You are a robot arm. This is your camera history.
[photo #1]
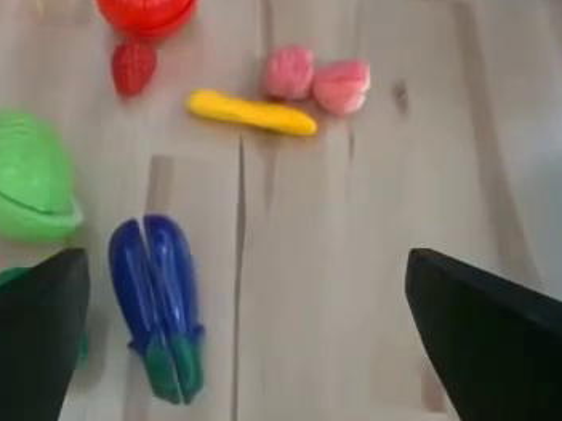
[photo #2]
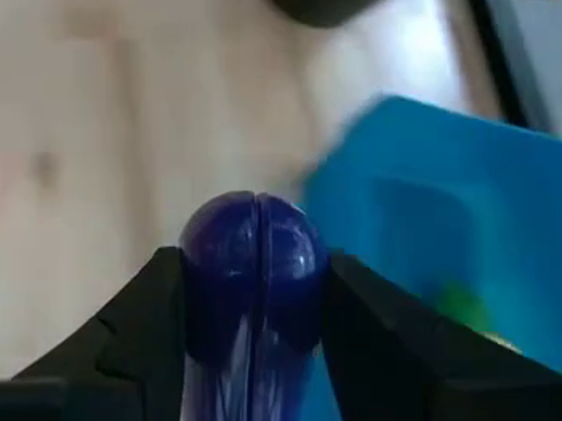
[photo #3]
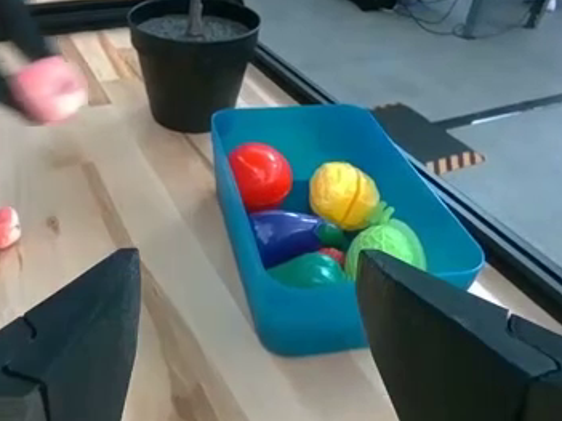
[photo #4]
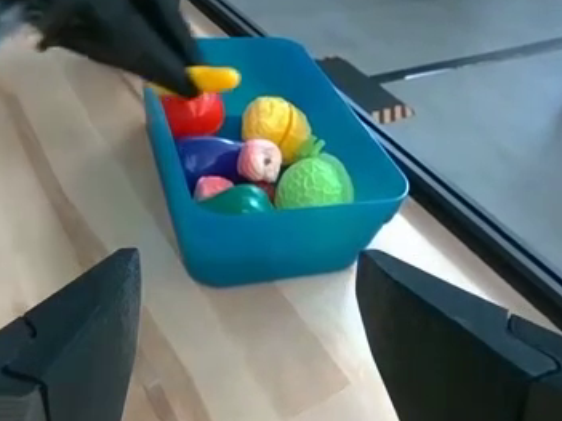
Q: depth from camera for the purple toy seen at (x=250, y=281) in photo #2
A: 0.095 metres
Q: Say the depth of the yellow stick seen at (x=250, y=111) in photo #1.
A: 0.253 metres
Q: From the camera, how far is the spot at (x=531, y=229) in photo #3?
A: 1.828 metres
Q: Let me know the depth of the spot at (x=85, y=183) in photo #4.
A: 0.335 metres
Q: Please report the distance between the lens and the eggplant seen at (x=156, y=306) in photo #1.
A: 0.196 metres
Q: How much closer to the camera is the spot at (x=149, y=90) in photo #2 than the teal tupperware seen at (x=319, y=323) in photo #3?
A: 0.041 metres
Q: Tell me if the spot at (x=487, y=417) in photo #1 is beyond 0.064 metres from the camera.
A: Yes
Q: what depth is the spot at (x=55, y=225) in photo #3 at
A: 0.363 metres
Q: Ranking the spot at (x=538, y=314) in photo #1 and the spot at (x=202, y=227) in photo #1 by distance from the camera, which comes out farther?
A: The spot at (x=202, y=227) in photo #1
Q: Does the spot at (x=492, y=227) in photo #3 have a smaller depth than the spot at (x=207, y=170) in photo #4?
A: No
